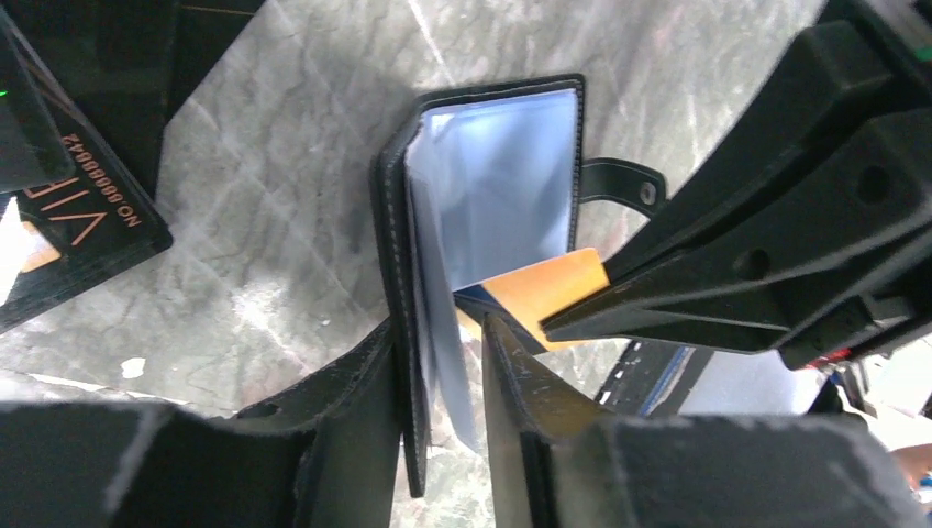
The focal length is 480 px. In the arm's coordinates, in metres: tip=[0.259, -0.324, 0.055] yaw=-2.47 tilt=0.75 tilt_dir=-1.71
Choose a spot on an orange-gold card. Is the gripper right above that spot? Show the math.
Orange-gold card: at (535, 290)
Going straight down, the gripper lands at: (445, 322)
Offset right in the picture ≈ 0.028 m
Offset up in the picture ≈ 0.007 m
Picture right, in the arm's axes = (cos(yaw), sin(yaw)) = (cos(-2.47), sin(-2.47)) = (-0.783, -0.622)
Picture up, in the arm's axes = (-sin(yaw), cos(yaw)) = (0.622, -0.783)
Move = offset right × picture right + offset up × picture up = 0.028 × (-0.783, -0.622) + 0.007 × (0.622, -0.783) = (-0.018, -0.023) m
New position = tip + move = (0.259, -0.324) + (-0.018, -0.023) = (0.241, -0.347) m
Distance to move = √((-0.018)² + (-0.023)²) = 0.029 m
Lined up (within 0.02 m)? 0.029 ≥ 0.02, so no
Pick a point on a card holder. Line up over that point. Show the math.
Card holder: at (480, 187)
Going straight down, the gripper lands at: (445, 322)
Offset right in the picture ≈ 0.042 m
Offset up in the picture ≈ 0.029 m
Picture right, in the arm's axes = (cos(yaw), sin(yaw)) = (cos(-2.47), sin(-2.47)) = (-0.783, -0.622)
Picture up, in the arm's axes = (-sin(yaw), cos(yaw)) = (0.622, -0.783)
Move = offset right × picture right + offset up × picture up = 0.042 × (-0.783, -0.622) + 0.029 × (0.622, -0.783) = (-0.015, -0.049) m
New position = tip + move = (0.259, -0.324) + (-0.015, -0.049) = (0.244, -0.373) m
Distance to move = √((-0.015)² + (-0.049)²) = 0.051 m
Lined up before the move (within 0.02 m)? 0.051 ≥ 0.02, so no
